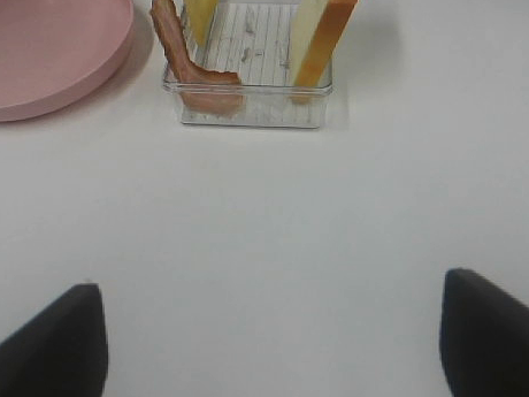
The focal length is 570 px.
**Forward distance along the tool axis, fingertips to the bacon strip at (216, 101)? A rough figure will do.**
34 centimeters.

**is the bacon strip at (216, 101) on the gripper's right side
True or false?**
False

